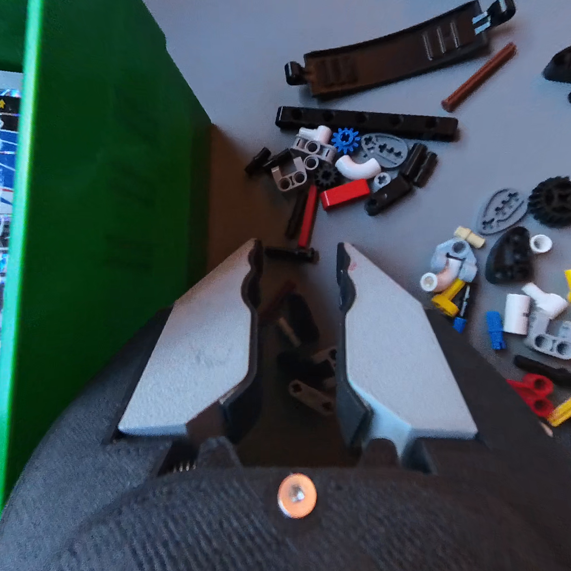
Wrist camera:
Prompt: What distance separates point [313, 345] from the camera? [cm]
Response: About 15.3 centimetres

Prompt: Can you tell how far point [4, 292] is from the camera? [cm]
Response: About 7.0 centimetres

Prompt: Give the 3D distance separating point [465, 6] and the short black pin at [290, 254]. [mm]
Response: About 142 millimetres

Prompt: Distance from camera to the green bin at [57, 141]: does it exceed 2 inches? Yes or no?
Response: Yes

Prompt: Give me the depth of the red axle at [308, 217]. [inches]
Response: About 6.1 inches

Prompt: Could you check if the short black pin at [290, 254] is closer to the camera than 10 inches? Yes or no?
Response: Yes

